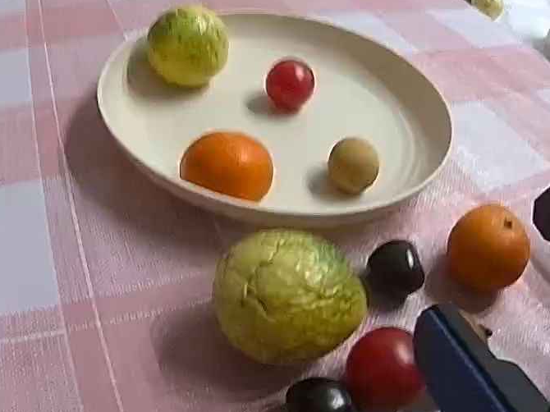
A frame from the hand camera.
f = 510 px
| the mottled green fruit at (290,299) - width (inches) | 1.9 |
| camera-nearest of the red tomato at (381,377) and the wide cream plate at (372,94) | red tomato |
